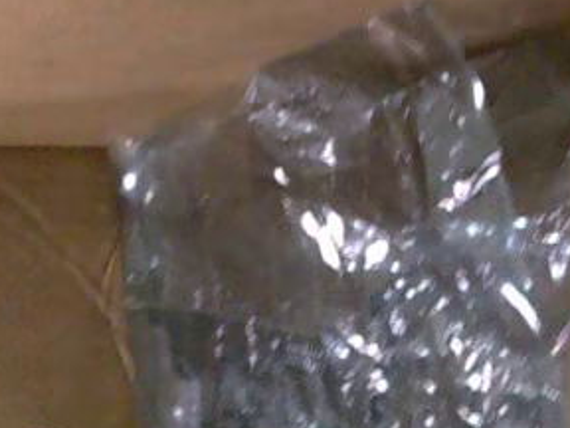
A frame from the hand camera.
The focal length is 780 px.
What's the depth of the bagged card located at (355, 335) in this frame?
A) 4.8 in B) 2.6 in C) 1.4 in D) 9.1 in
D
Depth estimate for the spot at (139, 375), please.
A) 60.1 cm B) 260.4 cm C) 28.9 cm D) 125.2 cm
C
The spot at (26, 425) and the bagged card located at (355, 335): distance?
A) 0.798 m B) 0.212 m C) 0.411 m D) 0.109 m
D
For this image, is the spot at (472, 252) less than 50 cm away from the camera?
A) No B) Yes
B
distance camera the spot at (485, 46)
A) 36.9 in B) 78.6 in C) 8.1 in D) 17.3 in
C
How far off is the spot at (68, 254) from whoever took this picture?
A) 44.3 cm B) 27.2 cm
B
